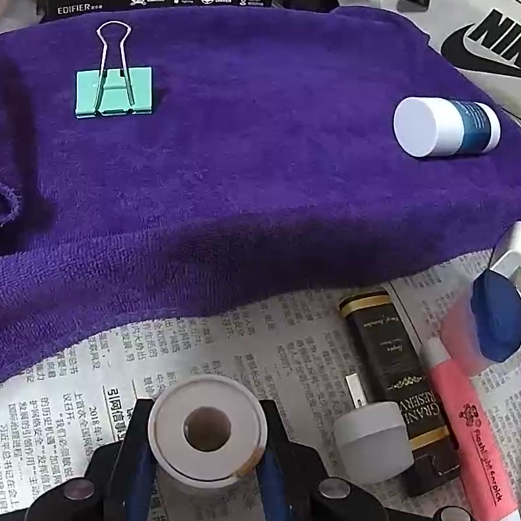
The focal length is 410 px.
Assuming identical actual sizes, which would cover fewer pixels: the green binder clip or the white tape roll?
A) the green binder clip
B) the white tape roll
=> A
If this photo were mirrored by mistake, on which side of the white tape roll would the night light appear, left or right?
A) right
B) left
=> B
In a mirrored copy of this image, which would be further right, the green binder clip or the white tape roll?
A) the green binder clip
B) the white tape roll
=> A
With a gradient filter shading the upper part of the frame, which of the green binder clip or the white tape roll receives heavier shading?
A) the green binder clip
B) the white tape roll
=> A
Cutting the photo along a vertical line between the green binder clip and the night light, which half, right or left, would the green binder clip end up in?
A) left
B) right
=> A
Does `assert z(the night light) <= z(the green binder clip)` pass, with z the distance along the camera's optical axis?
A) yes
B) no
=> A
